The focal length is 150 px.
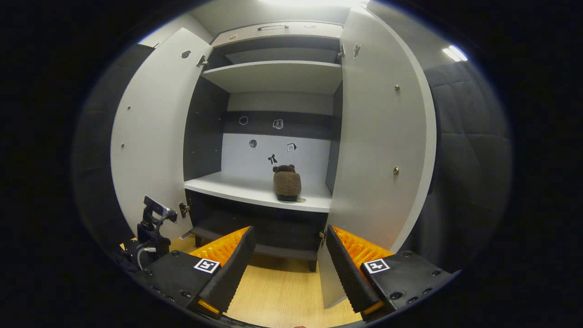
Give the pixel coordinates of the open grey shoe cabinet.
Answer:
[277,30]

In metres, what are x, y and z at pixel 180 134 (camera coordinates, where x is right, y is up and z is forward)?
(-0.337, 0.106, 0.343)

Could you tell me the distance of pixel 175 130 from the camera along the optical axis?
1.043ft

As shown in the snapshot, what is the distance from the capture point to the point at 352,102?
0.251 metres

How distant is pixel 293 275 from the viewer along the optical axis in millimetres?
353

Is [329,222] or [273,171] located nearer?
[329,222]

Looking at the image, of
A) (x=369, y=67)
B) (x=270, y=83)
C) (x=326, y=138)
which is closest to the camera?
(x=369, y=67)

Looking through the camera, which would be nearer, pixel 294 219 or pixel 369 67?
pixel 369 67

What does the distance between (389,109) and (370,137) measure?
6.0 centimetres

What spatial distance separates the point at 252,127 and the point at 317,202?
448 millimetres

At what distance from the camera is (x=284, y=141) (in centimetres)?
61.3

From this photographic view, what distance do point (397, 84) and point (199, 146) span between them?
578mm

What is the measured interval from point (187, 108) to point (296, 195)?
0.455 metres

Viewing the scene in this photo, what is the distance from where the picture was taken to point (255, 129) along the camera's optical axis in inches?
24.12

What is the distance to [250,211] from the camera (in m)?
0.609

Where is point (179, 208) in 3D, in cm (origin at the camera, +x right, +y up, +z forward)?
(-35.6, -15.5, 34.6)

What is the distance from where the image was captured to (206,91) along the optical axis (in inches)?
16.41

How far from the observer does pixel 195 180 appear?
445 millimetres
